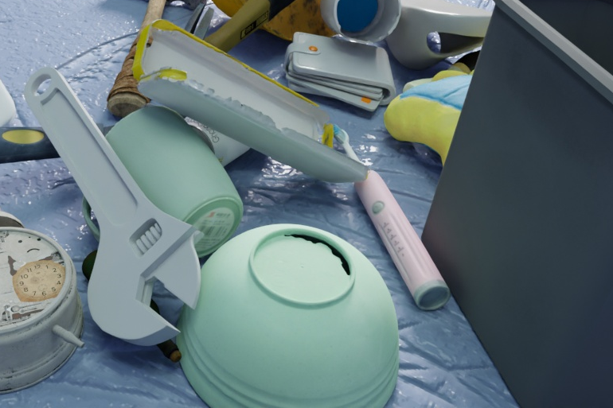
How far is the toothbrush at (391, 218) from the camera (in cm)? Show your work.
Edge pixels: (337, 127), (437, 309)
Physical size parallel to the image plane ≈ 17.5 cm
Apparent size = √((437 - 337)² + (309 - 127)²) = 208 px
Focal length ≈ 730 px
Distance from the camera = focal length × physical size / apparent size = 730 × 17.5 / 208 = 61.4 cm
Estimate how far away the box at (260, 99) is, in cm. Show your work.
Edge pixels: (137, 49), (369, 174)
Physical size parallel to the image plane ≈ 21.8 cm
Apparent size = √((369 - 137)² + (174 - 49)²) = 264 px
Distance from the camera = focal length × physical size / apparent size = 730 × 21.8 / 264 = 60.3 cm
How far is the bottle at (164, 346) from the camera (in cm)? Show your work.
Edge pixels: (83, 259), (181, 355)
Physical size parallel to the image plane ≈ 9.2 cm
Apparent size = √((181 - 83)² + (355 - 259)²) = 137 px
Distance from the camera = focal length × physical size / apparent size = 730 × 9.2 / 137 = 49.0 cm
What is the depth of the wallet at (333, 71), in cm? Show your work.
Edge pixels: (285, 55), (395, 85)
Physical size parallel to the image plane ≈ 12.3 cm
Apparent size = √((395 - 285)² + (85 - 55)²) = 114 px
Distance from the camera = focal length × physical size / apparent size = 730 × 12.3 / 114 = 78.8 cm
